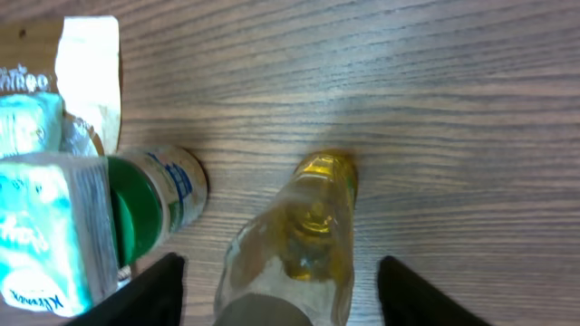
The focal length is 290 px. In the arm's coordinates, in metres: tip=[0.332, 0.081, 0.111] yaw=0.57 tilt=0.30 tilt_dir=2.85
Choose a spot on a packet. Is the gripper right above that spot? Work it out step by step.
Packet: at (59, 53)
Going straight down, the gripper lands at: (321, 177)
Offset right in the image ≈ -0.202 m
Offset up in the image ≈ 0.088 m
Image right, in the arm's axes = (cos(yaw), sin(yaw)) = (cos(0.57), sin(0.57)) = (0.842, 0.540)
Image up, in the arm's axes = (-sin(yaw), cos(yaw)) = (-0.540, 0.842)
Move = offset right × image right + offset up × image up = -0.202 × (0.842, 0.540) + 0.088 × (-0.540, 0.842) = (-0.218, -0.035) m
Goal = tip + move = (0.332, 0.081) + (-0.218, -0.035) = (0.114, 0.046) m
Length of the move = √((-0.218)² + (-0.035)²) = 0.221 m
Lined up (within 0.02 m)? 0.221 ≥ 0.02, so no
